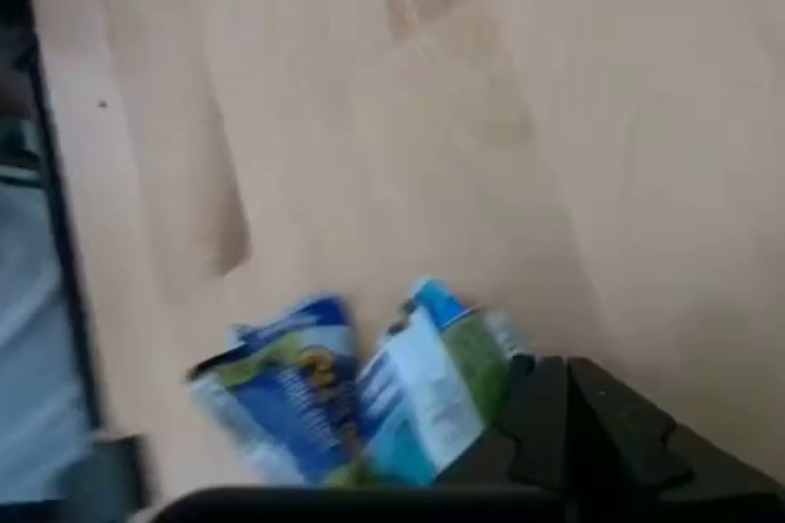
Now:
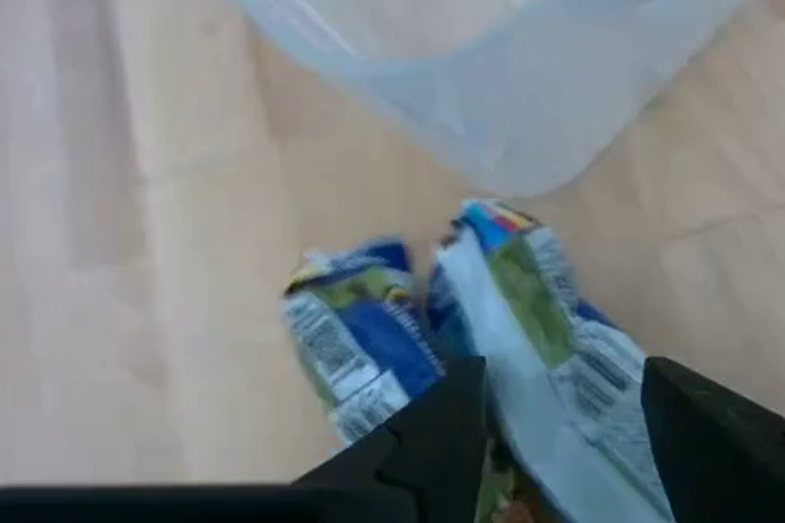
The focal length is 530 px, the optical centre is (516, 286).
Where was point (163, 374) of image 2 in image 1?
[502, 110]
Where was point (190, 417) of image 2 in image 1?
[550, 153]
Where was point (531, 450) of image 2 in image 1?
out of view
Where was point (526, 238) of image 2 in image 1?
moved
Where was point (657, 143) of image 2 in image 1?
out of view
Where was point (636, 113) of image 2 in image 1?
out of view
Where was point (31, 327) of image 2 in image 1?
[332, 101]
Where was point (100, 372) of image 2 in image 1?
[421, 130]
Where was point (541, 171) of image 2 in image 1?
out of view
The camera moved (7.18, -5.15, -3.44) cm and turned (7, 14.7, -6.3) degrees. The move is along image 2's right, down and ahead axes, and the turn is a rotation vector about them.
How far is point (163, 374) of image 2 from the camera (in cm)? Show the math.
In image 1: (502, 110)
Lens distortion: small
Corrected for the turn = (502, 110) rotated by (-7, -14.7, 6.3) degrees = (381, 167)
Shift in x = 381 - 163 = 218 px
Pixels from centre = 381 - 516 = -135 px
Depth = (focal length * move right - pixels from centre * move ahead) / shift = (530 * 7.18 - (-135) * (-3.44)) / 218 = (3805.4 - 464.4) / 218 = 3341 / 218 = 15.3 cm
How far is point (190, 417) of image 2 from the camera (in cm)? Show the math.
In image 1: (550, 153)
Lens distortion: small
Corrected for the turn = (550, 153) rotated by (-7, -14.7, 6.3) degrees = (424, 216)
Shift in x = 424 - 190 = 234 px
Pixels from centre = 424 - 516 = -92 px
Depth = (focal length * move right - pixels from centre * move ahead) / shift = (530 * 7.18 - (-92) * (-3.44)) / 234 = (3805.4 - 316.48) / 234 = 3488.92 / 234 = 14.9 cm
